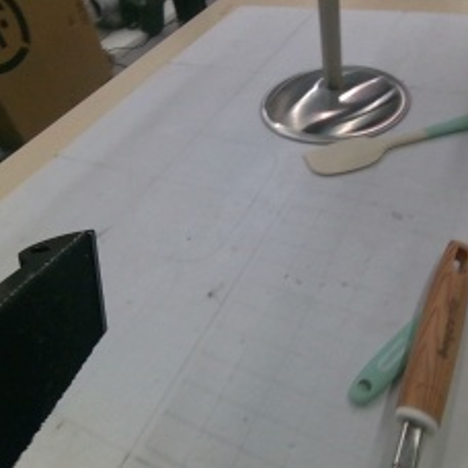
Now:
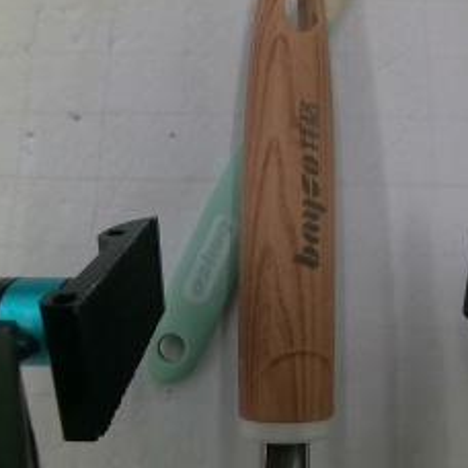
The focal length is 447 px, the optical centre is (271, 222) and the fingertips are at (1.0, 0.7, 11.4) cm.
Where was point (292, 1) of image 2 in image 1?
[457, 263]
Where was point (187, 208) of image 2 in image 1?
[386, 333]
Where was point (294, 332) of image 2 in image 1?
[430, 377]
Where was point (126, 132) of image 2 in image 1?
[365, 296]
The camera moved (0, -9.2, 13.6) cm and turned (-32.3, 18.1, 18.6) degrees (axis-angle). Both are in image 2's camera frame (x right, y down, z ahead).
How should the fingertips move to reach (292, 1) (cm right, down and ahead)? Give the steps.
In image 1: (457, 263)
Lens distortion: small
Corrected for the turn = (457, 263) rotated by (32.3, -18.1, -18.6) degrees = (280, -42)
Shift in y = -42 - 1 = -43 px
Pixels from centre = -42 - 222 = -264 px
Depth = (focal length * move down - pixels from centre * move ahead) / shift = (447 * (-9.2) - (-264) * 13.6) / (-43) = (-4112.4 - (-3590.4)) / (-43) = -522 / (-43) = 12.1 cm
Right of the camera = (x - centre x) * depth / focal length = (292 - 271) * 12.1 / 447 = 0.6 cm
Down from the camera = (y - centre y) * depth / focal length = (1 - 222) * 12.1 / 447 = -6.0 cm
Offset = (right, down, depth) - fingertips = (0.6, -6.0, 12.1) - (1.0, 0.7, 11.4) = (-0.4, -6.7, 0.7) cm
Between the fingers? no
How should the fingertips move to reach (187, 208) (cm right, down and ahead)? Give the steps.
In image 1: (386, 333)
Lens distortion: small
Corrected for the turn = (386, 333) rotated by (32.3, -18.1, -18.6) degrees = (230, 57)
Shift in y = 57 - 208 = -151 px
Pixels from centre = 57 - 222 = -165 px
Depth = (focal length * move down - pixels from centre * move ahead) / shift = (447 * (-9.2) - (-165) * 13.6) / (-151) = (-4112.4 - (-2244)) / (-151) = -1868.4 / (-151) = 12.4 cm
Right of the camera = (x - centre x) * depth / focal length = (187 - 271) * 12.4 / 447 = -2.3 cm
Down from the camera = (y - centre y) * depth / focal length = (208 - 222) * 12.4 / 447 = -0.4 cm
Offset = (right, down, depth) - fingertips = (-2.3, -0.4, 12.4) - (1.0, 0.7, 11.4) = (-3.3, -1.1, 1.0) cm
Between the fingers? maybe
